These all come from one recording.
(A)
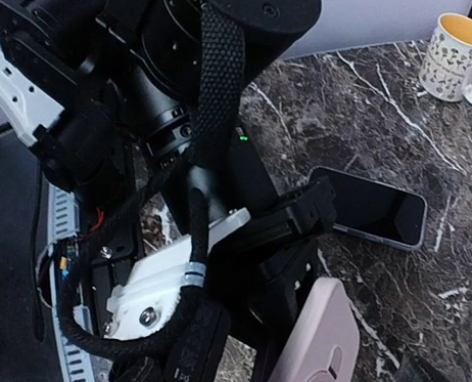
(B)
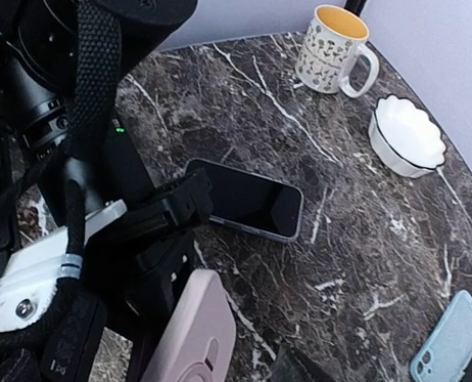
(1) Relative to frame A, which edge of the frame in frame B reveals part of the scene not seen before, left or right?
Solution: right
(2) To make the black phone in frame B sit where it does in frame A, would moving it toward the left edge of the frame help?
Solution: no
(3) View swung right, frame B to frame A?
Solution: no
